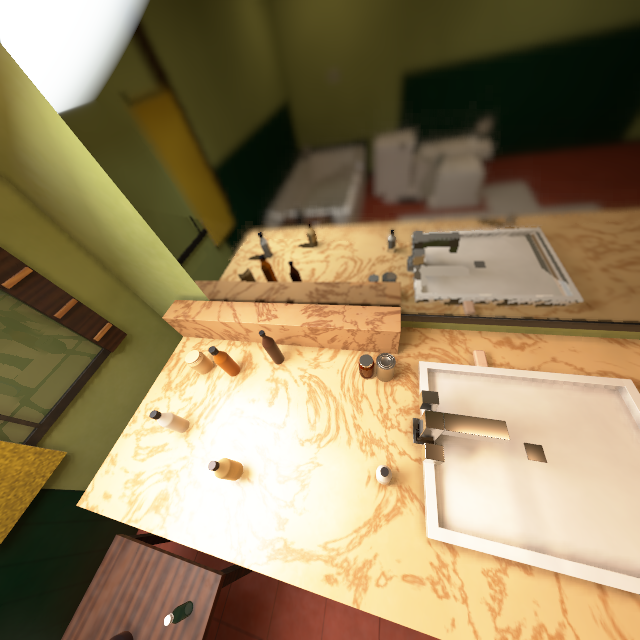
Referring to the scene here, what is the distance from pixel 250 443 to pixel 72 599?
154.8cm

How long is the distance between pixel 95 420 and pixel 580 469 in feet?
7.826

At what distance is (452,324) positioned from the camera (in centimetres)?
124.8

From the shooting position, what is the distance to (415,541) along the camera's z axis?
81.4 cm

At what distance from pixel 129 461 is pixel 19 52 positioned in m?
1.540

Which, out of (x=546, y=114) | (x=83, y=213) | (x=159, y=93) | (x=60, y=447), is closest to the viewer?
(x=546, y=114)

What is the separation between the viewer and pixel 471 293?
1.037m

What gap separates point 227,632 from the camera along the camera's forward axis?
4.449 feet

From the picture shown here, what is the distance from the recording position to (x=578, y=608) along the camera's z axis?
0.673m

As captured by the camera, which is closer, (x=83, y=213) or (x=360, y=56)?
(x=360, y=56)

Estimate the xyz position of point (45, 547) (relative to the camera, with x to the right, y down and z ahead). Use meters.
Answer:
(-1.452, 1.204, 1.248)

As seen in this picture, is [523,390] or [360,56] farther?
[523,390]

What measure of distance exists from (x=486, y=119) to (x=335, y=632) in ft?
7.661

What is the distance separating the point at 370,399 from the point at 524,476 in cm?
60.3

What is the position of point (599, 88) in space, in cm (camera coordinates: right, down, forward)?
(61.2, -50.7, 51.7)

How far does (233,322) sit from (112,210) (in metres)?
0.739

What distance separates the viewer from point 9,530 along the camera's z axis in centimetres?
110.2

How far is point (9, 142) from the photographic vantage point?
91.6cm

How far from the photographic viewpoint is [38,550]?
1.223 meters

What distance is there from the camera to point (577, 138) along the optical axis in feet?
1.921

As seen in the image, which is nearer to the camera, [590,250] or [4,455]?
[590,250]

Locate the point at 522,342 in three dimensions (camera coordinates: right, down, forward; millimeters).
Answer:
(1003, 111, 1168)

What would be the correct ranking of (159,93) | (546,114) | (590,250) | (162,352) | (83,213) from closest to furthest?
(546,114), (159,93), (590,250), (83,213), (162,352)
